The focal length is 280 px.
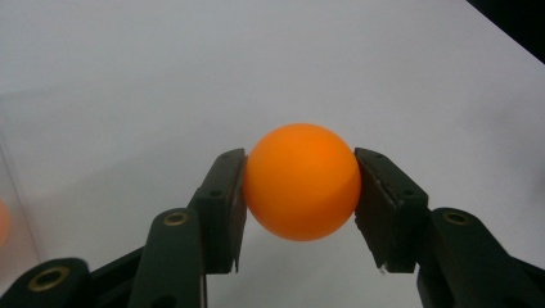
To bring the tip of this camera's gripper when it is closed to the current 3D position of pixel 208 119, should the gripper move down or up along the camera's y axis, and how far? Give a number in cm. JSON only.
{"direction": "up", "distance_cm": 3.3}

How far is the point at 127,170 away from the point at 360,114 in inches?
7.49

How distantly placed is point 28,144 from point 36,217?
47mm

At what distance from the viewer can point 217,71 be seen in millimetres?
230

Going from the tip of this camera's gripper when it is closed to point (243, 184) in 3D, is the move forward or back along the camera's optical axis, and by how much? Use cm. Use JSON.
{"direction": "back", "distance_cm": 2.3}

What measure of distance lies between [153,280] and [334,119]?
0.208 meters

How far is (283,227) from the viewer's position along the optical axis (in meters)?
0.083

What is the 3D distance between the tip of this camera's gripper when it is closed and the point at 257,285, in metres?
0.086

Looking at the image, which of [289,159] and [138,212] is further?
[138,212]

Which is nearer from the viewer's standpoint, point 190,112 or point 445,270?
point 445,270

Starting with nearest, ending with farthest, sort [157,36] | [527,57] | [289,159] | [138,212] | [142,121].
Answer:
1. [289,159]
2. [138,212]
3. [142,121]
4. [157,36]
5. [527,57]

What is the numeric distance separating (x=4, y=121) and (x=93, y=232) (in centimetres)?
9.1

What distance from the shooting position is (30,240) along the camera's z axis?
143 millimetres

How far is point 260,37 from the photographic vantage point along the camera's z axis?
10.36 inches

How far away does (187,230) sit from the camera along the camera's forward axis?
6.3 cm

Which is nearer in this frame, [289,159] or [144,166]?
[289,159]

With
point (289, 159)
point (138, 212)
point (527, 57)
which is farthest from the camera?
point (527, 57)

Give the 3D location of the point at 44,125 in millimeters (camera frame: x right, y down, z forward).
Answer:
(-143, -18, 173)

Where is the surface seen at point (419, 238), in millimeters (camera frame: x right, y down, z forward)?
(37, 21, 70)

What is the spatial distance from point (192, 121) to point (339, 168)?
0.477ft

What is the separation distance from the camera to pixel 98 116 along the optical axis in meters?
0.185

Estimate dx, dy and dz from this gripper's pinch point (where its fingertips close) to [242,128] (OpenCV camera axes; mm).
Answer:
(-32, -26, 96)

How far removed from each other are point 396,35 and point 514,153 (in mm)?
177

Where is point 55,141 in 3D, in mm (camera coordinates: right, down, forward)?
(-133, -8, 170)

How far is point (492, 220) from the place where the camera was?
0.230 m

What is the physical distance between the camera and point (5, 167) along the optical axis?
15.5cm

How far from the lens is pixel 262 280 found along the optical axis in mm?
163
